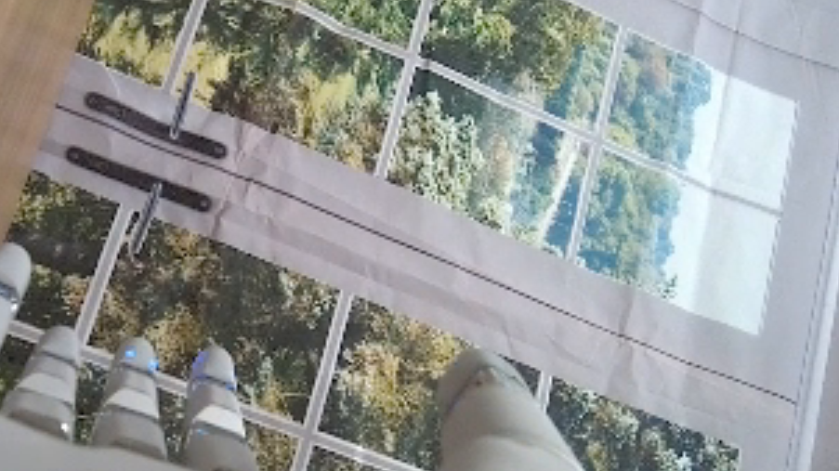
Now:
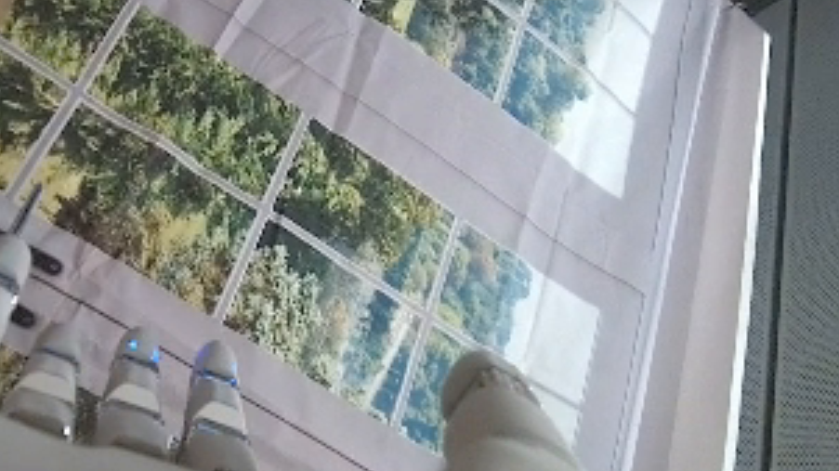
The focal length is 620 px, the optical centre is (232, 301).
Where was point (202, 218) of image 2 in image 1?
[350, 78]
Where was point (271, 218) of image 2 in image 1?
[419, 65]
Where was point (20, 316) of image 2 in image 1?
[198, 200]
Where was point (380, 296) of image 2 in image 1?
[543, 128]
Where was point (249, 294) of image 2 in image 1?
[407, 146]
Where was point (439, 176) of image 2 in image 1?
out of view
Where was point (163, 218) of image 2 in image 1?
[311, 85]
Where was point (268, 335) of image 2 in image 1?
[432, 186]
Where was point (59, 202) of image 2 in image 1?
[212, 86]
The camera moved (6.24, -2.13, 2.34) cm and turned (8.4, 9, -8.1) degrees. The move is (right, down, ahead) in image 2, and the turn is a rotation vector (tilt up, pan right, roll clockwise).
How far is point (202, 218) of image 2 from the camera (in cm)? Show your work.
Same point in image 1: (350, 78)
Lens distortion: small, but non-square pixels can throw off triangulation
Depth ≈ 56.8 cm
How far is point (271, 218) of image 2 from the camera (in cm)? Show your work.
Same point in image 1: (419, 65)
Lens distortion: small, but non-square pixels can throw off triangulation
Depth ≈ 59.3 cm
